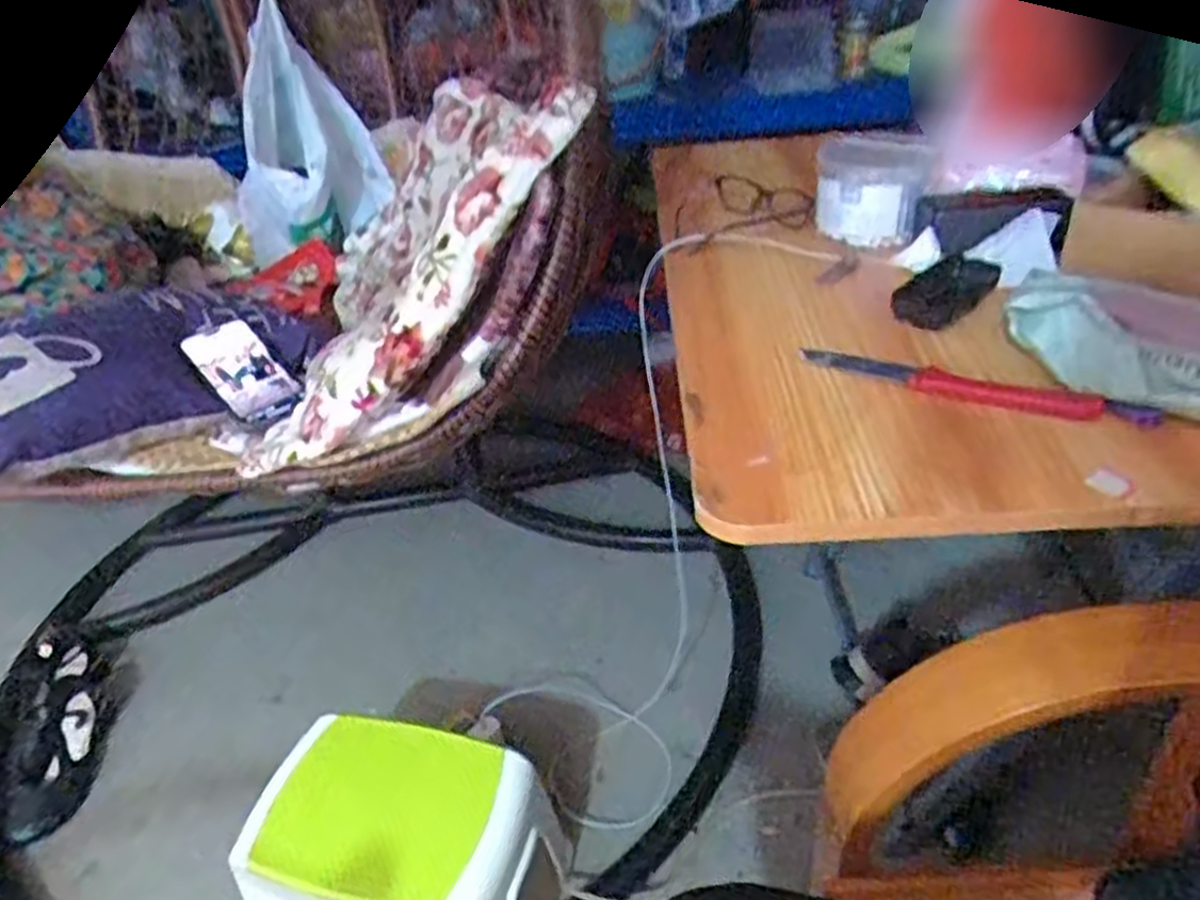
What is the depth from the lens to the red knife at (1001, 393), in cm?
59.2
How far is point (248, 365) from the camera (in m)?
0.885
